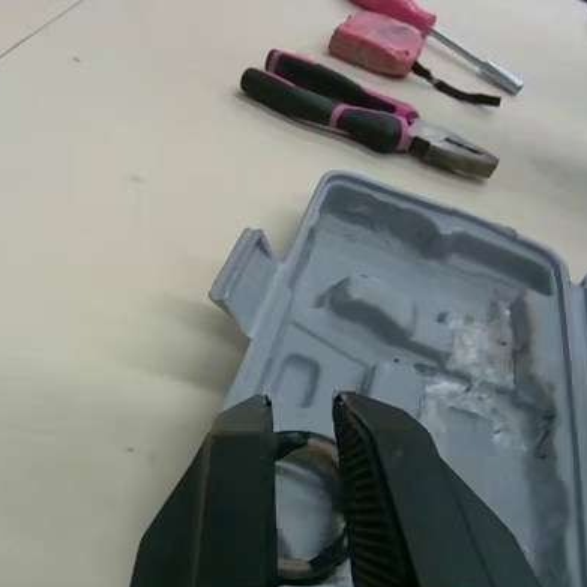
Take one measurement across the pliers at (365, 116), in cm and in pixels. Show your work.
Actual size ≈ 15.7 cm
Endpoints: (250, 67), (493, 171)
Size in the image = √((493 - 250)² + (171 - 67)²) = 264 px
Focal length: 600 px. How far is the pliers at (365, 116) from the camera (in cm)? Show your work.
Distance from the camera = focal length · actual size / size in the image = 600 · 15.7 / 264 = 35.7 cm
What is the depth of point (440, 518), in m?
0.07
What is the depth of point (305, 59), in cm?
37.6
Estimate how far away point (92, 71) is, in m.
0.34
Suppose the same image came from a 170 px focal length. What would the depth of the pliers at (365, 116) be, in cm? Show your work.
Distance from the camera = focal length · actual size / size in the image = 170 · 15.7 / 264 = 10.1 cm
